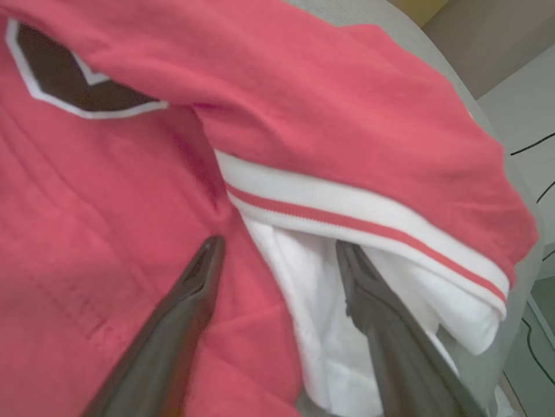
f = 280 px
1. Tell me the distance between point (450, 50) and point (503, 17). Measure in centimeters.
About 11.8 cm.
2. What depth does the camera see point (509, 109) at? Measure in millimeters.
About 786 mm.
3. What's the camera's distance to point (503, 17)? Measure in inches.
About 23.4 in.
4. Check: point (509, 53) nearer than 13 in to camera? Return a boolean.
False
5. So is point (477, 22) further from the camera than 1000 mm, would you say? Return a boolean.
False
